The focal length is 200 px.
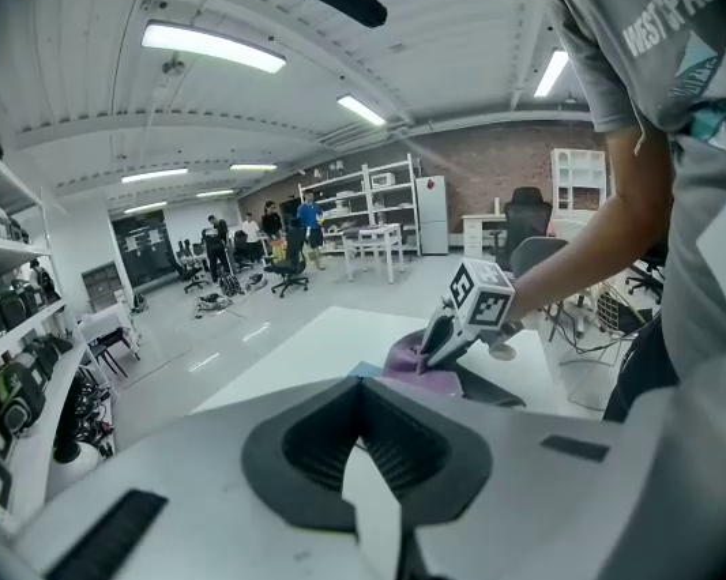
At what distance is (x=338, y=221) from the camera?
4.811m

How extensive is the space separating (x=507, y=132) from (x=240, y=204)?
285.71 inches

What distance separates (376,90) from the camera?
6.704 feet

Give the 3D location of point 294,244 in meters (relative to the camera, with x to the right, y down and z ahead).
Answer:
(-0.950, -0.635, 2.721)

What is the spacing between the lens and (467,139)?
123.93 inches

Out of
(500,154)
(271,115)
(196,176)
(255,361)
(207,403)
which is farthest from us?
(196,176)

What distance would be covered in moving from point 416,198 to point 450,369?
3.994 metres

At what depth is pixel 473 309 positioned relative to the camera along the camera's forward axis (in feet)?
0.833

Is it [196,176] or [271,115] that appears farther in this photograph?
[196,176]

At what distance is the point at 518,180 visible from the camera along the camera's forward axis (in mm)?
3015

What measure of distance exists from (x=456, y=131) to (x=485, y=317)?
180.91 inches

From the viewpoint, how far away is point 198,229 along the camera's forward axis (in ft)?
16.013

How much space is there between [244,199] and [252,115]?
4.080 metres

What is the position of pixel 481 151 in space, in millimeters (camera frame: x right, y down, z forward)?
(2289, -2615, 3132)

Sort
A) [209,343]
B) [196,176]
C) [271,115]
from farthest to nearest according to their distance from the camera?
[196,176]
[271,115]
[209,343]

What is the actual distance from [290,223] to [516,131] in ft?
14.470

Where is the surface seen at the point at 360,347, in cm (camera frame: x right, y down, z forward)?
(-0.6, 13.3, 45.9)

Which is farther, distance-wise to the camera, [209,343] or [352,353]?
[209,343]

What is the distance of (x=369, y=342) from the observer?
1.556 ft

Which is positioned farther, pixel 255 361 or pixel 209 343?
pixel 209 343

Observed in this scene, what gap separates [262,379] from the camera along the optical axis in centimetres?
38.8

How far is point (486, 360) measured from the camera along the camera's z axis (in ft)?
1.164

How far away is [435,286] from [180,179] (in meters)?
6.107
